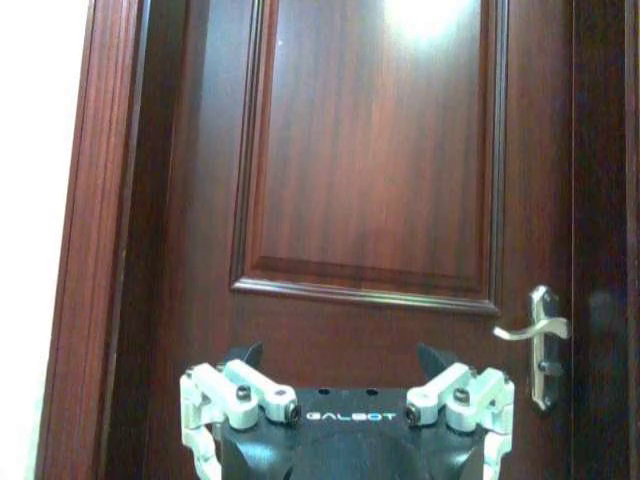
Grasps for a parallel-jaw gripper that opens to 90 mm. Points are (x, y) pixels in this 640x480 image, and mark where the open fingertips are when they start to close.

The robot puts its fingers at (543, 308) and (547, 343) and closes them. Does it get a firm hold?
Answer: Yes

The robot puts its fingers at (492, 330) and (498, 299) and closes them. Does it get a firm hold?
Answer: No

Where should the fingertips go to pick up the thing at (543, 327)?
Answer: [[521, 313], [523, 342]]

